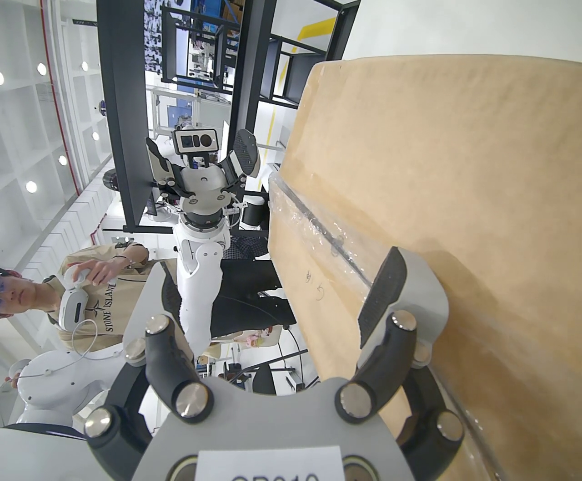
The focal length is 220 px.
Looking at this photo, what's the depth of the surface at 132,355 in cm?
about 7.2 cm

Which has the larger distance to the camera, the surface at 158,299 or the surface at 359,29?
the surface at 359,29

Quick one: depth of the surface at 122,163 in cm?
about 53.5 cm

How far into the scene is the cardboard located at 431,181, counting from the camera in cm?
about 11.0 cm

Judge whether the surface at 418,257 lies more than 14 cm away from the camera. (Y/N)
N

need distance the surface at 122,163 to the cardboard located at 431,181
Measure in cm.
about 66.0 cm

